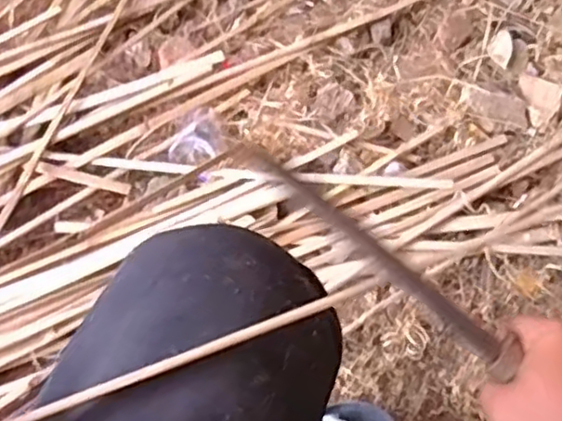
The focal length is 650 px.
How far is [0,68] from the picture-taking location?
111.8 centimetres

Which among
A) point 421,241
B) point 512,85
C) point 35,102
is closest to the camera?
point 421,241

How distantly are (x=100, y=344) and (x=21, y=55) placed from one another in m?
0.812

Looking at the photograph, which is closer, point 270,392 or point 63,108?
point 270,392

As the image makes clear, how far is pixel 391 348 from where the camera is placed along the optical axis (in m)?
0.831

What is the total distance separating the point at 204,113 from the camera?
3.369 feet

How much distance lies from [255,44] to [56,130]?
328mm

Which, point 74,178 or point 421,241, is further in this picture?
point 74,178

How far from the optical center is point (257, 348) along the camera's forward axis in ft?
1.380

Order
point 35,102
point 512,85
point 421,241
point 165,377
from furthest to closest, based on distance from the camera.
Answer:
point 35,102 → point 512,85 → point 421,241 → point 165,377

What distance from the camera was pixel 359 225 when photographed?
2.942ft

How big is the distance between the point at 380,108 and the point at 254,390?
2.129ft

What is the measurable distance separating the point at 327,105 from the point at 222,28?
0.251 metres

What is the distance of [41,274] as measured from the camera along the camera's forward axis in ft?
3.060

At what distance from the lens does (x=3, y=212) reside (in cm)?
98.0

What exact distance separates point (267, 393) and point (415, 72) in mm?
717

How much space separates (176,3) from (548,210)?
713 mm

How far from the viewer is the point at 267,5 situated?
1.145m

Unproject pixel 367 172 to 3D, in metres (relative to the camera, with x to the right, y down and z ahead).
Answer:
(0.126, -0.055, 0.934)

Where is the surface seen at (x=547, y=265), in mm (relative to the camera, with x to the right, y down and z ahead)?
(365, 76, 845)

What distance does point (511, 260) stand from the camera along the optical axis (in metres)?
0.854

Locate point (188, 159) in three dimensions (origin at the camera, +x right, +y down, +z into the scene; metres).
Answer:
(-0.130, -0.074, 1.003)

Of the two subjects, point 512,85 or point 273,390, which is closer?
point 273,390
